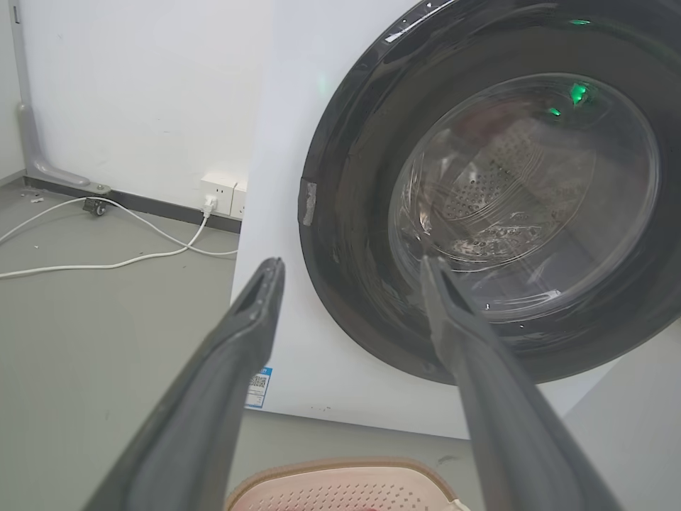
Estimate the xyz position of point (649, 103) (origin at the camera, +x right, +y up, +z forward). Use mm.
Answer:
(306, 151, 311)

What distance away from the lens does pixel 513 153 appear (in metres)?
0.40

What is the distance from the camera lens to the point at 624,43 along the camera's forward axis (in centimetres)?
28.3

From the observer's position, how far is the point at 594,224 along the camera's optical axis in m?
0.43

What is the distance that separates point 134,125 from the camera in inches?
38.02

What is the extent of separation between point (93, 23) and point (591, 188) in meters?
1.10

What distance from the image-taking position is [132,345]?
2.345 feet

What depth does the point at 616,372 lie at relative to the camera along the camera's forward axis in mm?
984

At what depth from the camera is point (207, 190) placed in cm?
107.5

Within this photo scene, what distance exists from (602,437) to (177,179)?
4.333 ft

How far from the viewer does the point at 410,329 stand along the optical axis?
46.1 centimetres

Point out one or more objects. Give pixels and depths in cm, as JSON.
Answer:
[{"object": "wall socket", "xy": [220, 194], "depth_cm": 107.4}]

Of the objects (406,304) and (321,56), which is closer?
(321,56)

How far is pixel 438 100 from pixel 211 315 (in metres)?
0.70

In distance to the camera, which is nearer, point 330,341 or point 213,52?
point 330,341

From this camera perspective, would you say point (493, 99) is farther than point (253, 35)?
No

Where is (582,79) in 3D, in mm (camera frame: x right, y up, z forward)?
(234, 172, 313)

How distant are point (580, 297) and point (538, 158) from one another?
200 millimetres
